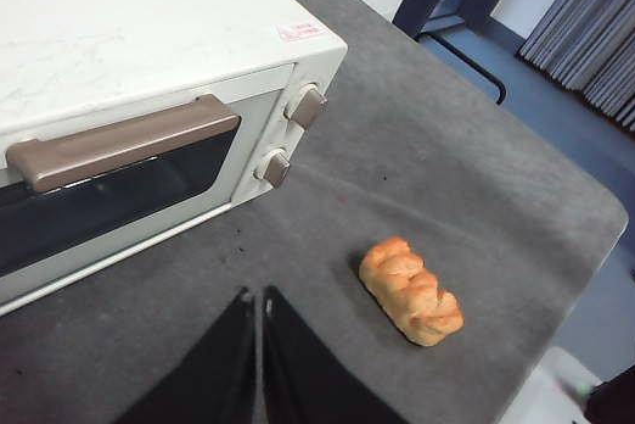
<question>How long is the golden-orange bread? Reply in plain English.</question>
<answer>About 10.5 cm.</answer>
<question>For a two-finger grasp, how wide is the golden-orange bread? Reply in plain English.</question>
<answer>Approximately 5.8 cm.</answer>
